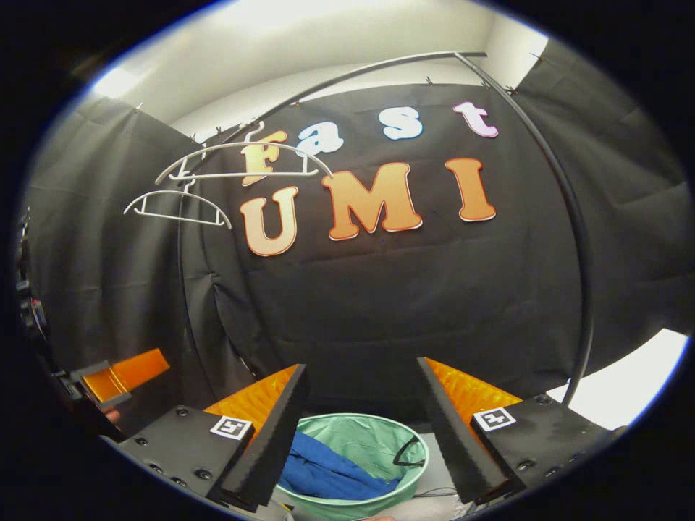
Measured from the camera, the point at (269, 113) is 42.2 cm away.
The camera's distance to the point at (235, 223) comes out to 107.2 cm.
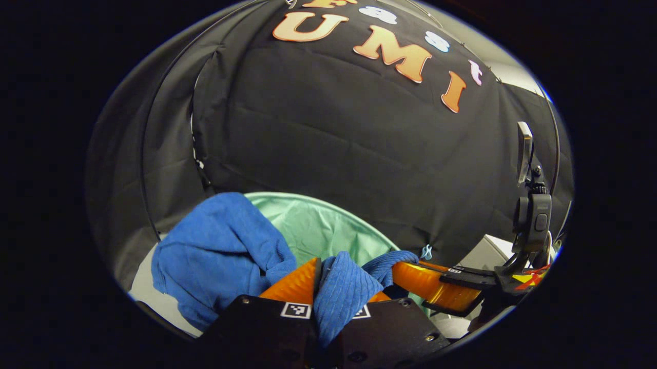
Measured from the camera, the point at (226, 215) is 21.1 cm away.
The camera's distance to the point at (279, 187) comes out to 74.7 cm.
